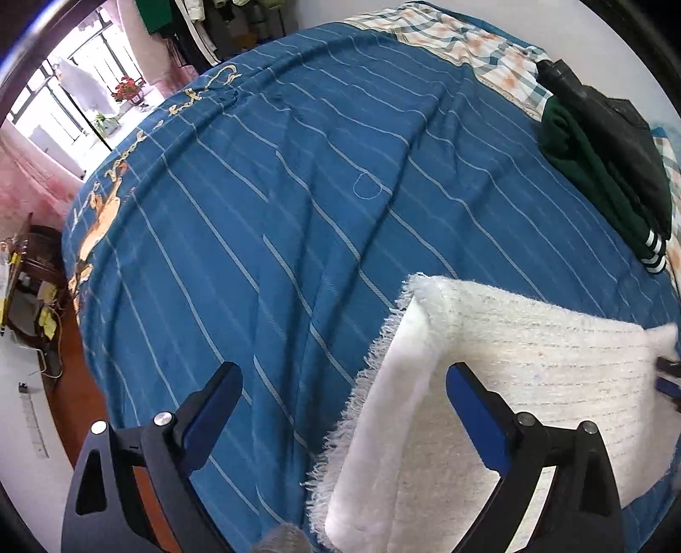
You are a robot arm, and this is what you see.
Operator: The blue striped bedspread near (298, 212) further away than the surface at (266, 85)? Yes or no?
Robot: No.
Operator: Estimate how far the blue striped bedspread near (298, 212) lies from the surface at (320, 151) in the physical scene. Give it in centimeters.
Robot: ~9.1 centimeters.
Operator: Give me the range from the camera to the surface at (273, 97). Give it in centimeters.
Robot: ~32.4 centimeters.
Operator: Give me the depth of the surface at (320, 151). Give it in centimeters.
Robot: ~27.5 centimeters.
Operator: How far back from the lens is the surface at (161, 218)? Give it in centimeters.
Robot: ~25.5 centimeters.
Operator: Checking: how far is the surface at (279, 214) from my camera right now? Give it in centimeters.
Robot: ~24.7 centimeters.
